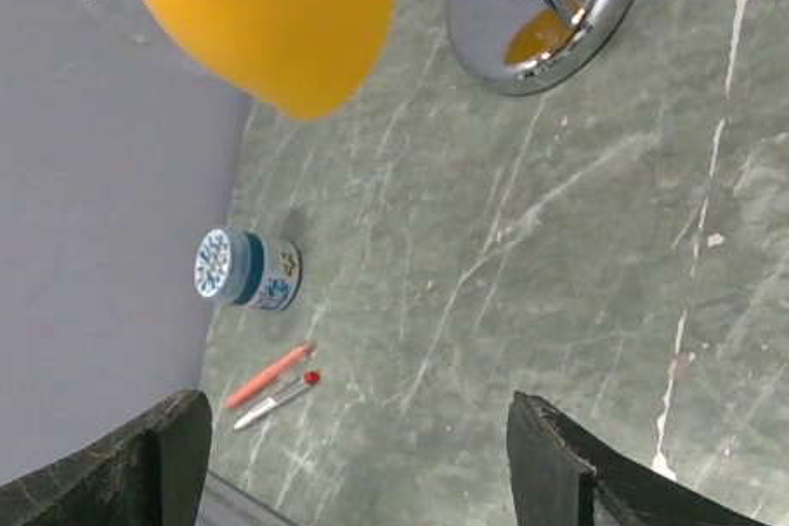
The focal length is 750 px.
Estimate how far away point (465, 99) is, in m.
0.530
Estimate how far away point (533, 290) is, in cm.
46.5
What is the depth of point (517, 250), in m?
0.478
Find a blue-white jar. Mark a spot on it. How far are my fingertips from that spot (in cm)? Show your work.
Where the fingertips would meet: at (357, 415), depth ≈ 14.9 cm
Blue-white jar: at (247, 264), depth ≈ 62.2 cm
Forward = object depth − fingertip depth = 62.2 − 14.9 = 47.3 cm
Right of the fingertips ≈ -10.9 cm
Down from the fingertips ≈ -6.5 cm
Straight-line distance = √(forward² + right² + down²) = √(47.3² + (-10.9)² + (-6.5)²) = 49.0 cm
